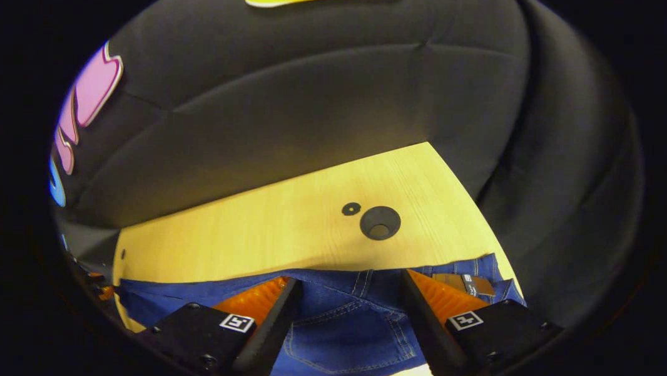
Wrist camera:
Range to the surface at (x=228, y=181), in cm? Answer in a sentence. The distance between the lens and the surface at (x=228, y=181) is 29.7cm.
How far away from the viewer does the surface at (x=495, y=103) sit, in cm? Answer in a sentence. The distance between the lens and the surface at (x=495, y=103) is 21.7cm.
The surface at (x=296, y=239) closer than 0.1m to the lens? no
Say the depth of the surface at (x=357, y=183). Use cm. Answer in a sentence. The z-distance from the camera to the surface at (x=357, y=183) is 28.2cm.
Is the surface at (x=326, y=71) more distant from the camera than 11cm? yes
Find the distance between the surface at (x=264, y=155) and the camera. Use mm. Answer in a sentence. Along the camera's viewing axis, the surface at (x=264, y=155) is 264mm out.
